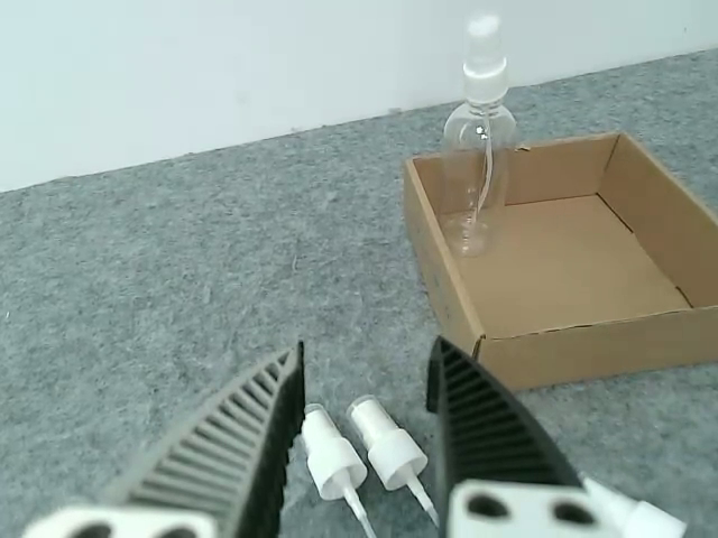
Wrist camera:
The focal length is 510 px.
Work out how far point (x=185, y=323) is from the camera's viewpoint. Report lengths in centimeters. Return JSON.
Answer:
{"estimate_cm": 35.3}
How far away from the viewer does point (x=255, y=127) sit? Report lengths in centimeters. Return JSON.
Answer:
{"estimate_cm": 53.1}
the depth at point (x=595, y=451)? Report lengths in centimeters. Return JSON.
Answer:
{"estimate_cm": 25.4}
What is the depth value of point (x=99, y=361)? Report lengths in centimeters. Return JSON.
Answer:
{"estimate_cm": 33.6}
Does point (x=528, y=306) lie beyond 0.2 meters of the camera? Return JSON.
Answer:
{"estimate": true}
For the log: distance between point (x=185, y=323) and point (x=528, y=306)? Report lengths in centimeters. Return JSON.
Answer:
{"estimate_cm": 23.5}
